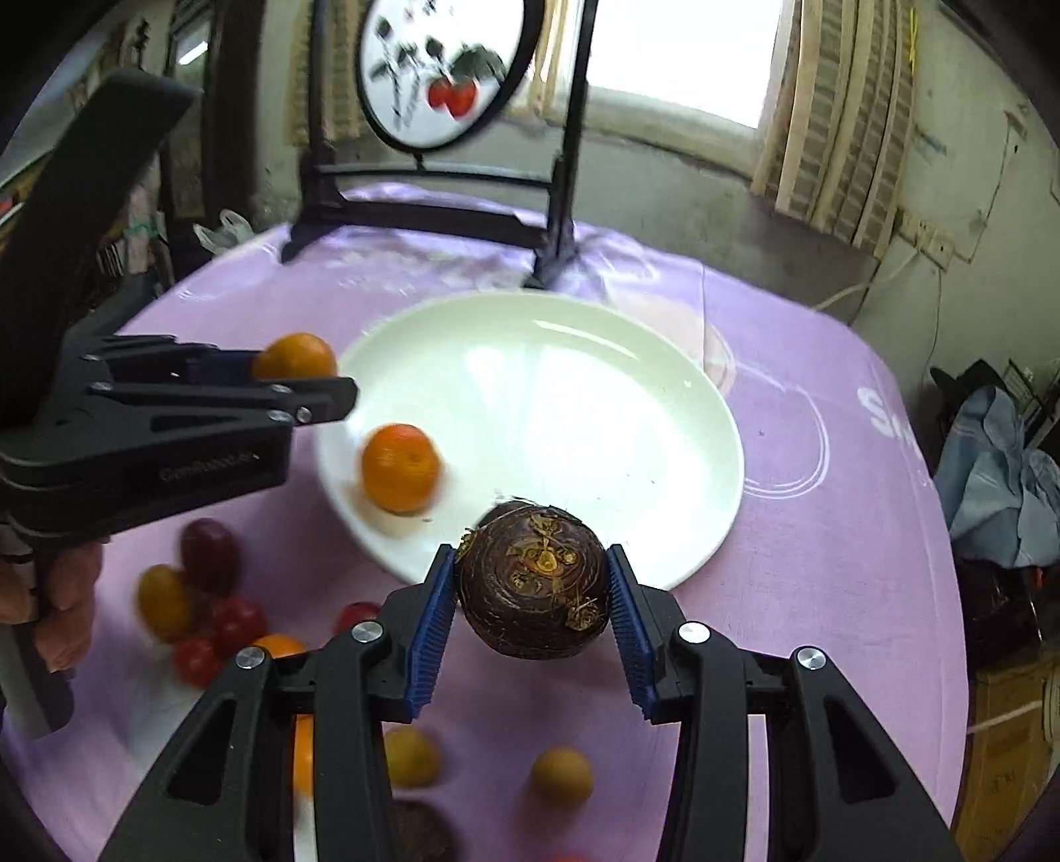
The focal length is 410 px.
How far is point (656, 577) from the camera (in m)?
0.172
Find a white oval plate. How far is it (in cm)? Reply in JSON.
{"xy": [550, 399], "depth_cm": 27.5}
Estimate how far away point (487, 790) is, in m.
0.126
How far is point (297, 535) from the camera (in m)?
0.192
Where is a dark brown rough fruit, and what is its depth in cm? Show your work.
Location: (531, 567)
Edges: (457, 580), (607, 580)
Span in the image = 607 - 457 = 150 px
True span ≈ 4.1 cm
Depth = focal length × true span / span in the image = 410 × 4.1 / 150 = 11.2 cm
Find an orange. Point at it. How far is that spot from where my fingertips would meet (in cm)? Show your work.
Where the fingertips would meet: pixel (535, 564), depth ≈ 12.9 cm
Orange: pixel (399, 459), depth ≈ 18.8 cm
Forward = object depth - fingertip depth = 18.8 - 12.9 = 5.9 cm
Right of the fingertips ≈ -6.5 cm
Down from the fingertips ≈ -3.3 cm
Straight-line distance = √(forward² + right² + down²) = √(5.9² + (-6.5)² + (-3.3)²) = 9.4 cm
